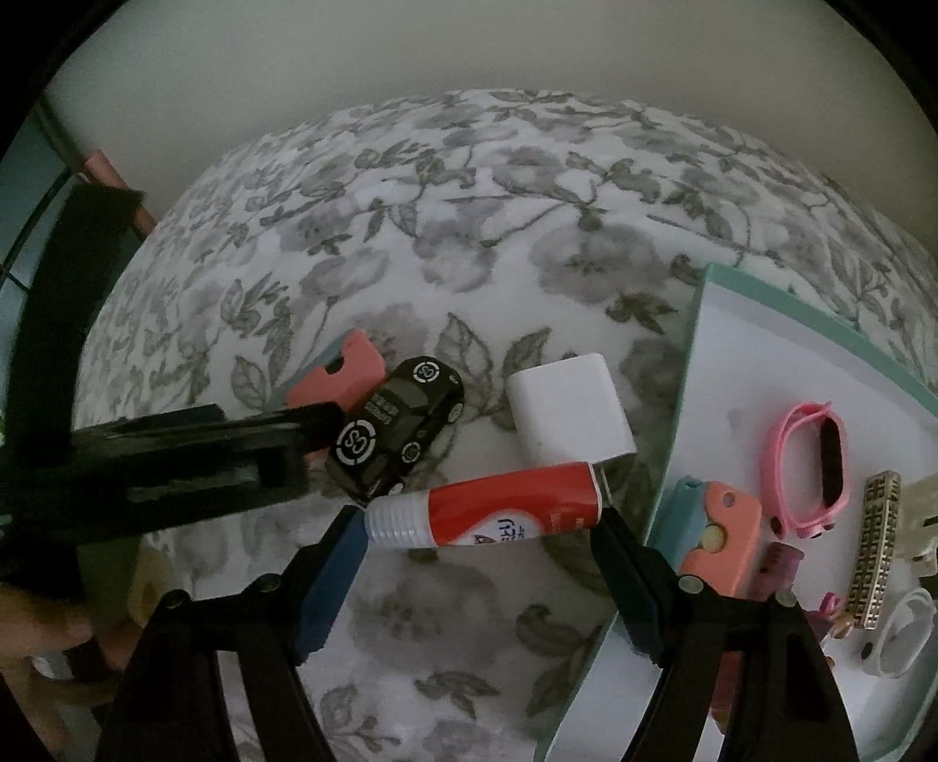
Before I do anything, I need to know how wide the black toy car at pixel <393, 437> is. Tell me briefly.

Looks like 1.4 in.

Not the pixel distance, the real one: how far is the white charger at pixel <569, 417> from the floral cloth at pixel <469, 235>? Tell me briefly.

roughly 5.4 in

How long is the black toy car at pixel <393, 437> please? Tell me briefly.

Approximately 2.8 in.

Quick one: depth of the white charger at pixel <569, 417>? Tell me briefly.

5.0 in, roughly.

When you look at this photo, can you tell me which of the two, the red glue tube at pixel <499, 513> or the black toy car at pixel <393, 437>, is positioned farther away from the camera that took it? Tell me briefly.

It's the black toy car.

